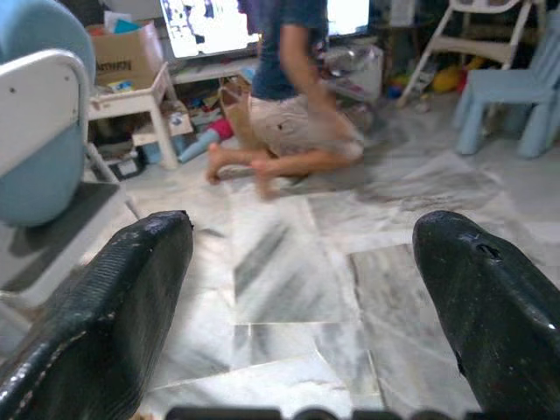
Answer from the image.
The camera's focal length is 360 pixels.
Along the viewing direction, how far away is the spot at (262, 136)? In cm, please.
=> ~131.4 cm.
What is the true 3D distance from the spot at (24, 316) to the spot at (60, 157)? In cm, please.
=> ~34.3 cm.
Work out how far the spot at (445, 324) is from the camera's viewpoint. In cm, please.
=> ~9.0 cm.
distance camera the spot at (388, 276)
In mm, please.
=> ~1078 mm.
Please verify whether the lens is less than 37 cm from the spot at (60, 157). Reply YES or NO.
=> NO.
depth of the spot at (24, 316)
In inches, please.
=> ~27.1 in.
